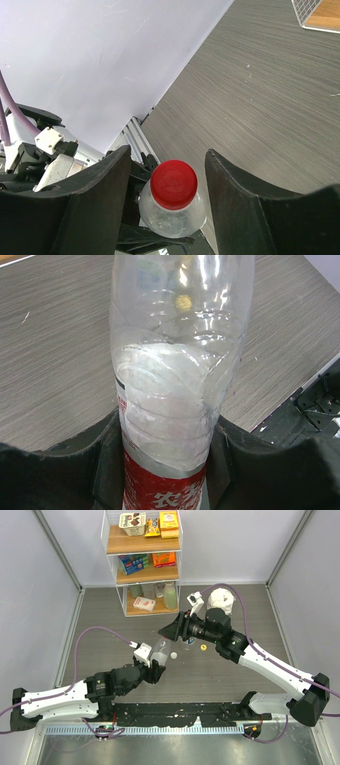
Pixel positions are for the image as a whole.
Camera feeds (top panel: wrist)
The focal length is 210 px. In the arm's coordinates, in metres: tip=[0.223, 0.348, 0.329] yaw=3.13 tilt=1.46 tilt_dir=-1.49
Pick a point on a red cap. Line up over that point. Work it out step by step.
Red cap: pixel (173, 184)
Going straight down, the gripper lands at: (293, 210)
Error right in the picture ≈ 0.006 m, after correcting for the viewing angle (in raw pixels, the point is left of the landing spot)
Error up in the picture ≈ -0.024 m, after correcting for the viewing angle (in raw pixels, the point is above the landing spot)
Picture right, in the arm's axes = (cos(yaw), sin(yaw)) = (cos(3.13), sin(3.13)) = (-1.000, 0.012)
Picture up, in the arm's axes = (-sin(yaw), cos(yaw)) = (-0.012, -1.000)
Move = error right * picture right + error up * picture up = 0.006 * (-1.000, 0.012) + (-0.024) * (-0.012, -1.000) = (-0.006, 0.024) m
New position = tip + move = (0.223, 0.348) + (-0.006, 0.024) = (0.217, 0.372) m
Distance to move = sqrt((-0.006)^2 + 0.024^2) = 0.025 m
Lined up before the move (within 0.02 m)? 0.025 >= 0.02, so no
